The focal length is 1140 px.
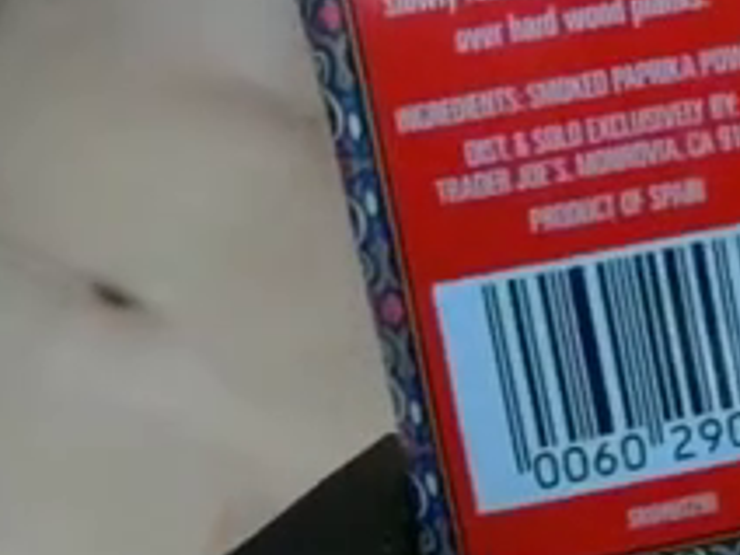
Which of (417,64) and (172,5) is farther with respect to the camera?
(172,5)

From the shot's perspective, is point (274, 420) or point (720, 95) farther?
point (274, 420)

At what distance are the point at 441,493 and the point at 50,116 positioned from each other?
0.301 ft

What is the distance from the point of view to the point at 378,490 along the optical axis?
91 mm

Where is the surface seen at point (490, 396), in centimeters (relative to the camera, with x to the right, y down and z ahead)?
(0.9, 0.9, 8.5)

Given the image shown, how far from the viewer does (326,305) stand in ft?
0.516

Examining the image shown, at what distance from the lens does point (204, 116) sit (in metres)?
0.155

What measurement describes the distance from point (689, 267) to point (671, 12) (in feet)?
0.061

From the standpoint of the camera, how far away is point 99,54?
0.155m

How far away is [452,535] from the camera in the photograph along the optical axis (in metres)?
0.086

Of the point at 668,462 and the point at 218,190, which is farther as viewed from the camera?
the point at 218,190

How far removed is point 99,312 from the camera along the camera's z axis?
0.160 metres

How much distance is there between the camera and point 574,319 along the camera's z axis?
0.083 metres

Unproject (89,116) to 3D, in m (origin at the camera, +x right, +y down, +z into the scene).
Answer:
(-0.035, -0.021, 0.156)

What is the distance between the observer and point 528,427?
0.277 ft

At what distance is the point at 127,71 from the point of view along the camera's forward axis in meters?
0.155

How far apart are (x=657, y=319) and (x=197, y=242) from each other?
0.285ft

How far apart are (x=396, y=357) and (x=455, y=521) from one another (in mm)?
13

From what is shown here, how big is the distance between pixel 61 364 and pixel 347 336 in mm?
38

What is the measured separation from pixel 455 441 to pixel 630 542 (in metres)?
0.015

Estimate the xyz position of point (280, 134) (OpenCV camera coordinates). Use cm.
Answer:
(-1.1, -1.9, 15.5)
